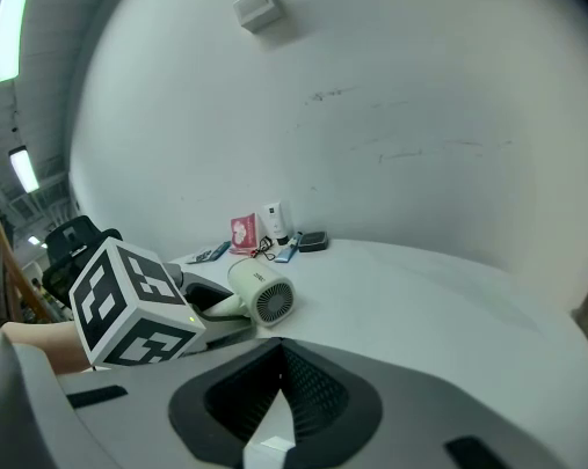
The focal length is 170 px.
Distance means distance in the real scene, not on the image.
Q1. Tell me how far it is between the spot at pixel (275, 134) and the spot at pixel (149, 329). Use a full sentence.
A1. distance from the spot at pixel (275, 134) to the spot at pixel (149, 329) is roughly 425 mm

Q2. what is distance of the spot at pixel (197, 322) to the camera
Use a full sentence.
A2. As far as I can tell, the spot at pixel (197, 322) is 113 mm from the camera.

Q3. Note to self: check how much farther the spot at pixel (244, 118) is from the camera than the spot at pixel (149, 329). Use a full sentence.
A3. Depth-wise, the spot at pixel (244, 118) exceeds the spot at pixel (149, 329) by 312 mm.

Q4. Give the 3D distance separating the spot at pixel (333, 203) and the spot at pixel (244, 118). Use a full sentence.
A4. The distance from the spot at pixel (333, 203) to the spot at pixel (244, 118) is 302 mm.

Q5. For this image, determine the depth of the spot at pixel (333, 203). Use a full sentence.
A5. In camera coordinates, the spot at pixel (333, 203) has a depth of 406 mm.

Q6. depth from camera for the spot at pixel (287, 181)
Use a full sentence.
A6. The depth of the spot at pixel (287, 181) is 425 mm.

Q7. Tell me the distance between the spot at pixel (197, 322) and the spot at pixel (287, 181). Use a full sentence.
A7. distance from the spot at pixel (197, 322) to the spot at pixel (287, 181) is roughly 374 mm

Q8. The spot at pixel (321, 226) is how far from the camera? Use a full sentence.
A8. From where the picture was taken, the spot at pixel (321, 226) is about 440 mm away.

